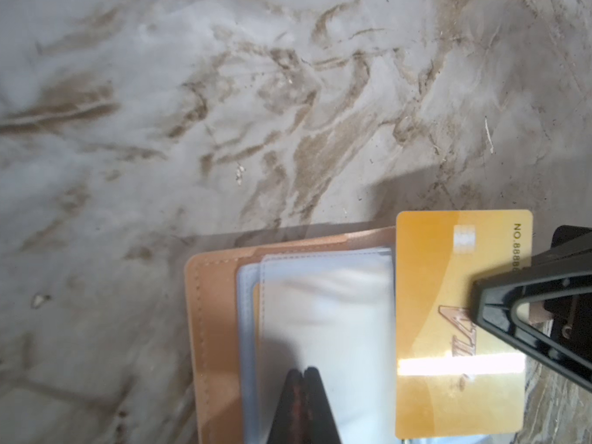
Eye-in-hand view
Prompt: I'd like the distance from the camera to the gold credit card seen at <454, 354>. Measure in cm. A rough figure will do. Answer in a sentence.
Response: As far as I can tell, the gold credit card seen at <454, 354> is 11 cm from the camera.

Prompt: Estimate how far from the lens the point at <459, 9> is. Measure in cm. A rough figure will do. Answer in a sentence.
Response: From the lens, the point at <459, 9> is about 16 cm away.

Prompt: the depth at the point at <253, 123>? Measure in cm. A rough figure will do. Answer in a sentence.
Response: Looking through the camera, the point at <253, 123> is about 11 cm away.

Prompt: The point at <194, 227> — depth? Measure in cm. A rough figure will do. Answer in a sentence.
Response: The depth at the point at <194, 227> is 10 cm.

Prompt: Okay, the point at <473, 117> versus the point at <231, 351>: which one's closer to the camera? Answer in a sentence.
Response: Looking at the point at <473, 117> and the point at <231, 351>, what sits nearer the lens is the point at <231, 351>.

